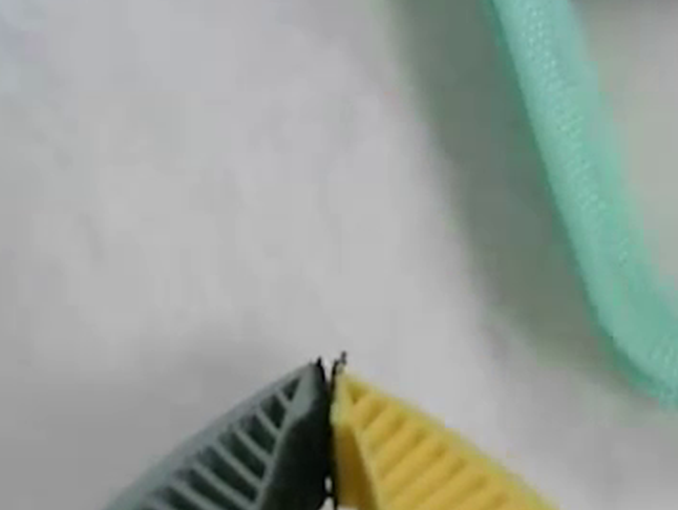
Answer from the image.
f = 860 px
So how far away from us is the surface at (451, 361) in this picture? 6.9 in
Range to the surface at (417, 14)? 7.0 in
Find the depth of the surface at (151, 367). 7.0 in
